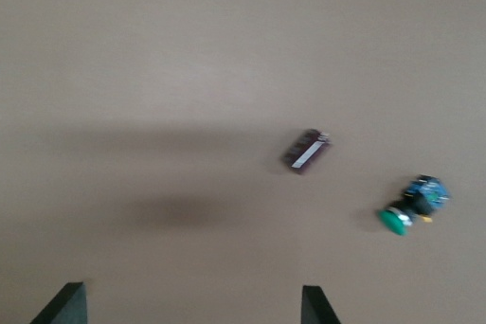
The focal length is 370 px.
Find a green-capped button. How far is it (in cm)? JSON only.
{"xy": [408, 210], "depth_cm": 44.4}
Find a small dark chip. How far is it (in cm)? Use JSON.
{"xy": [306, 151], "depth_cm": 42.2}
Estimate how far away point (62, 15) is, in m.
0.403
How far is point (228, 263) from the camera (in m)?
0.460
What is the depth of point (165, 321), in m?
0.465
